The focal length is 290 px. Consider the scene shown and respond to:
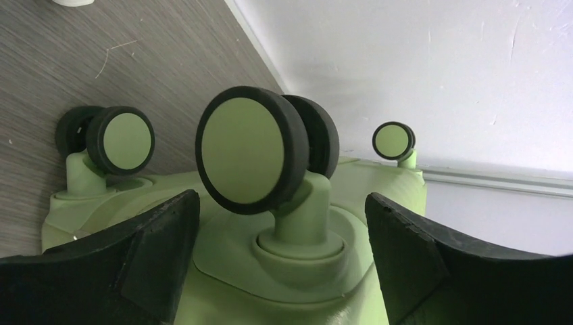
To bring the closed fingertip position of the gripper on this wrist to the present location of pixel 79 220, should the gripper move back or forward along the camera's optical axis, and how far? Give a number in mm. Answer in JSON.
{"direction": "forward", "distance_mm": 39}

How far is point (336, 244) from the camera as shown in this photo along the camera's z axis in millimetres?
128

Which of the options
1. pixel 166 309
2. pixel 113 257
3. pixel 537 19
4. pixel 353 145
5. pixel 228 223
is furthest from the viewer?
pixel 353 145

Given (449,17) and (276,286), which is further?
(449,17)

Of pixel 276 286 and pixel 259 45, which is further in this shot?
pixel 259 45

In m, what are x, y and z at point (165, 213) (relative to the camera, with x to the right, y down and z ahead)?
(-0.046, 0.019, 0.112)

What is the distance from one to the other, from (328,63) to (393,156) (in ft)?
0.592

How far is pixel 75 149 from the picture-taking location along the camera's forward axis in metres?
0.225

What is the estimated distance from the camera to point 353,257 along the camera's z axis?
134 millimetres

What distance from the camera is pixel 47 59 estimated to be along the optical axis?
0.219 metres

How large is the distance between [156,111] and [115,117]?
0.286 ft

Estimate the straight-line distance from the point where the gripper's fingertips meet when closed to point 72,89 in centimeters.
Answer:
20.7

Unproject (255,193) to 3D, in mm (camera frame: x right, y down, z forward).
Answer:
(-12, 11, 116)

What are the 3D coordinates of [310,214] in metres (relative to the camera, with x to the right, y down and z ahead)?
(0.010, 0.021, 0.122)

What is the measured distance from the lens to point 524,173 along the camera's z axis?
56.3cm

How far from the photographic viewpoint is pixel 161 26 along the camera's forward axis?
0.298 meters

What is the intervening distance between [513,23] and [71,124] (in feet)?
1.464

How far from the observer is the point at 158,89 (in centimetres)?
30.2

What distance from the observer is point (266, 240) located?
5.02 inches

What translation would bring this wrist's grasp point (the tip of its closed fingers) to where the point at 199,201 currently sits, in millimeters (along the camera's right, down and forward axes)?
(-42, 1, 1)

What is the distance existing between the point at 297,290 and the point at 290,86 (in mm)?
462

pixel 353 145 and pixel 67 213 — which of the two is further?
pixel 353 145

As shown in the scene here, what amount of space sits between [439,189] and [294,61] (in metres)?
0.437

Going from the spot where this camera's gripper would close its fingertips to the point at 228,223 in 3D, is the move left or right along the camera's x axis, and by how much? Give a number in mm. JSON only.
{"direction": "left", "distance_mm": 25}

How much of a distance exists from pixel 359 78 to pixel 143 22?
32.1 centimetres

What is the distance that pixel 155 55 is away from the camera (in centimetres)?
29.5

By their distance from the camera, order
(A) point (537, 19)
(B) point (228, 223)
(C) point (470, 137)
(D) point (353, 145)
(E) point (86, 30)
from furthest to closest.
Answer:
(D) point (353, 145) → (C) point (470, 137) → (A) point (537, 19) → (E) point (86, 30) → (B) point (228, 223)
